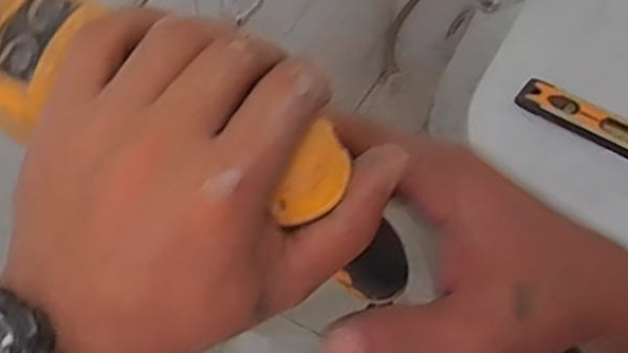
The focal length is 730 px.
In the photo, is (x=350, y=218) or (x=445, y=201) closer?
(x=350, y=218)

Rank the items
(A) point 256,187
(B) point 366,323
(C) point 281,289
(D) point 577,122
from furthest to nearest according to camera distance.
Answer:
1. (D) point 577,122
2. (B) point 366,323
3. (C) point 281,289
4. (A) point 256,187

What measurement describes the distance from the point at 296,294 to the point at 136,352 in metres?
0.054

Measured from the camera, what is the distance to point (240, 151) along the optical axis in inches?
8.06

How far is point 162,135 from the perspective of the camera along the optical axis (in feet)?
0.683

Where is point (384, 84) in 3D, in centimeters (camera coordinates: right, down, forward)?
(13.8, -18.2, 144.1)

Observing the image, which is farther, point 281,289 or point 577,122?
point 577,122

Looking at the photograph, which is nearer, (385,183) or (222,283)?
(222,283)

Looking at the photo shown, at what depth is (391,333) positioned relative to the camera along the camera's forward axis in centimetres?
28.2

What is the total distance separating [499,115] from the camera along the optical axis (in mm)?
822

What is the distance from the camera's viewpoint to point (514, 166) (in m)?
0.805

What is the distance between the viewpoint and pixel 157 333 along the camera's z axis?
0.720 feet

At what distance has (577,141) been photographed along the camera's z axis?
0.805 meters

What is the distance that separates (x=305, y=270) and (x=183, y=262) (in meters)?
0.046

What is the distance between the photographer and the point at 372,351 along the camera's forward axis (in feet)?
0.925

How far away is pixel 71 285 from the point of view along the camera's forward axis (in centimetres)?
21.8

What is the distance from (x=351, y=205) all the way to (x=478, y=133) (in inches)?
23.97

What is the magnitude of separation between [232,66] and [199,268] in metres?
0.062

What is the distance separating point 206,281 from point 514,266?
13.0cm

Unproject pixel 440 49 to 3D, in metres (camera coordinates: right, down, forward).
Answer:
(0.251, -0.254, 1.458)

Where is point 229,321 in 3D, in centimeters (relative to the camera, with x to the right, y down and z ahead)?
(-2.6, 4.5, 22.3)

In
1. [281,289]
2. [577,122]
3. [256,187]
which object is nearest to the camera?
[256,187]

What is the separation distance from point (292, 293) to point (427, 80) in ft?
4.333
